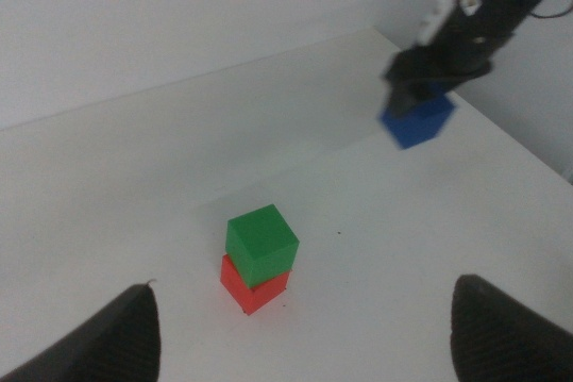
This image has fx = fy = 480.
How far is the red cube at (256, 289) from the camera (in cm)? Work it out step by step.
Actual span: about 6.2 cm
Edge pixels: (221, 280), (277, 295)
Apparent span = sqrt((277 - 221)^2 + (295 - 280)^2) = 58 px
Depth = focal length * actual span / apparent span = 480 * 6.2 / 58 = 51.3 cm
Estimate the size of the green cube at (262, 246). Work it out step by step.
Actual span: about 7.0 cm
Edge pixels: (247, 213), (276, 276)
Apparent span = sqrt((276 - 247)^2 + (276 - 213)^2) = 69 px
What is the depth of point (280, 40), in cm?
81.4
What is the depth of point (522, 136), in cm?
88.5
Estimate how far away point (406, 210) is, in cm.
63.6
